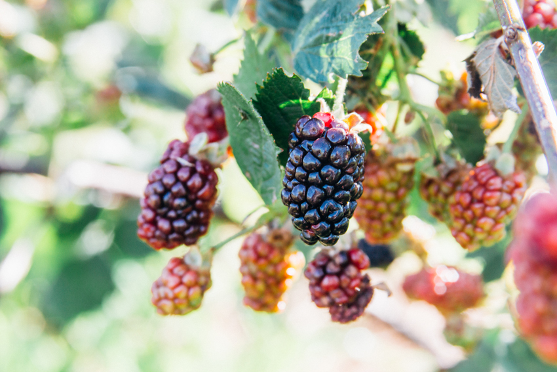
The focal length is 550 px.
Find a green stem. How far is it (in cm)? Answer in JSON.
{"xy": [237, 235], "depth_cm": 14.7}
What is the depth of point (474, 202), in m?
0.150
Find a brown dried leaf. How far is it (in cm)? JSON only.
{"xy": [494, 76], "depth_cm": 13.5}
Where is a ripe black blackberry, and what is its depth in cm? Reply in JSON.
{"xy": [323, 178], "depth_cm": 11.3}
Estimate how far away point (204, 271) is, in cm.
15.7
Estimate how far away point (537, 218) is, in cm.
9.3
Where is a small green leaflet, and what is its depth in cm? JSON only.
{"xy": [251, 144], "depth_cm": 14.0}
